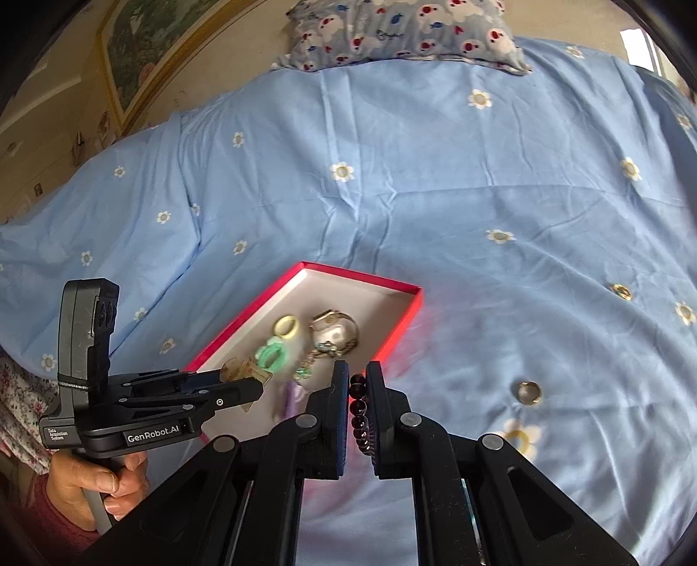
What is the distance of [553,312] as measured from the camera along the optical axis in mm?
231

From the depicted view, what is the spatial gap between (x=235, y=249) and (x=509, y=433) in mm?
680

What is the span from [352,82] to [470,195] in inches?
13.84

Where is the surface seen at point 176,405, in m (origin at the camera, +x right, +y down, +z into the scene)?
(-0.114, 0.069, 0.134)

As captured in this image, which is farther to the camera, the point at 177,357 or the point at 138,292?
the point at 138,292

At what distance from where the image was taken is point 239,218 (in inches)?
25.73

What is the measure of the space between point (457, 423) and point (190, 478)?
211mm

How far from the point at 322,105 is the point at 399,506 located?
0.661 metres

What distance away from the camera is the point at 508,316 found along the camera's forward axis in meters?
0.259

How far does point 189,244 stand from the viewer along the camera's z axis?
28.03 inches

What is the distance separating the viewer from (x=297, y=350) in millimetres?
323

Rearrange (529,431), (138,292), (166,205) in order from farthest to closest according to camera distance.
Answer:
(166,205) → (138,292) → (529,431)

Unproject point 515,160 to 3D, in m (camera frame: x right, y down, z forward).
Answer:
(0.292, -0.250, 0.372)

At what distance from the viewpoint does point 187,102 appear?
0.746m

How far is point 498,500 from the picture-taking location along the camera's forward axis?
1.64 inches

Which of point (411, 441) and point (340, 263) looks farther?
point (340, 263)

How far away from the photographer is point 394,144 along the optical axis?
465 millimetres

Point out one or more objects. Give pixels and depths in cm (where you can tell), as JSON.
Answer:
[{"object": "patterned pillow", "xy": [405, 35]}, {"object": "metal ring", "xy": [529, 392]}, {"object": "red box", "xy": [411, 300], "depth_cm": 32.6}, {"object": "dark purple bead bracelet", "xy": [360, 413]}]
